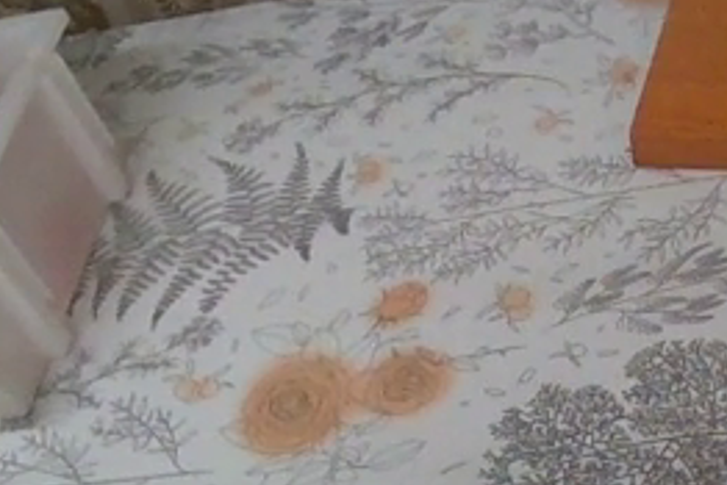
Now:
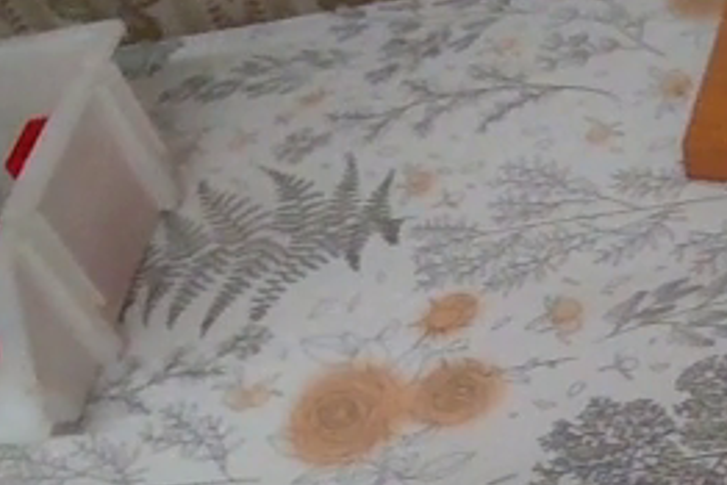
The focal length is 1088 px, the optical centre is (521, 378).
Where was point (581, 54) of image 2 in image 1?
[530, 42]
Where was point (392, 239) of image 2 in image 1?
[343, 229]
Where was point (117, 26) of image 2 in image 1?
[62, 15]
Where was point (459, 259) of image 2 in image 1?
[409, 248]
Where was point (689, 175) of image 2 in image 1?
[637, 163]
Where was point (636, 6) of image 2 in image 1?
out of view
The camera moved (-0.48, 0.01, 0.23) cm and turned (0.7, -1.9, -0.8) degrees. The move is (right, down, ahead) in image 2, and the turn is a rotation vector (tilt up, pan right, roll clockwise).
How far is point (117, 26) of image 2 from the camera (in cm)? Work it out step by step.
Match in image 1: (62, 15)
Lens distortion: small
With the camera's turn undone = (62, 15) rotated by (-0.7, 1.9, 0.8) degrees = (111, 28)
Shift in x = 111 - 117 = -6 px, too small to triangulate
Depth by eye: about 45.5 cm
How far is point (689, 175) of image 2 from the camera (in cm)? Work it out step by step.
Match in image 1: (637, 163)
Lens distortion: small
With the camera's turn undone = (637, 163) rotated by (-0.7, 1.9, 0.8) degrees = (676, 178)
Shift in x = 676 - 689 = -13 px
Pixels from centre = 676 - 521 = 155 px
Depth = (focal length * move right - pixels from centre * move ahead) / shift = (1088 * (-0.48) - 155 * 0.23) / (-13) = (-522.24 - 35.65) / (-13) = -557.89 / (-13) = 42.9 cm
